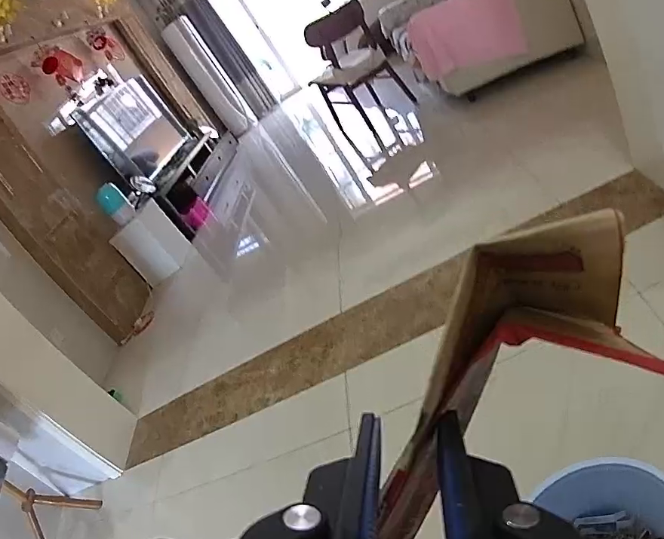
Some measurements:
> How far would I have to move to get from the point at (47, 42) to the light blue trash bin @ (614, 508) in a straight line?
about 4.22 meters
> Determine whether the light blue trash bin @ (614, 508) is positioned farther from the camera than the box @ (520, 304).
yes
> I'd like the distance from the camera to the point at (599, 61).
about 1.97 meters
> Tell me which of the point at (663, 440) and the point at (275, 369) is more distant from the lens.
the point at (275, 369)
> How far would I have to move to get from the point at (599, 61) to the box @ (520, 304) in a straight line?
about 2.55 meters
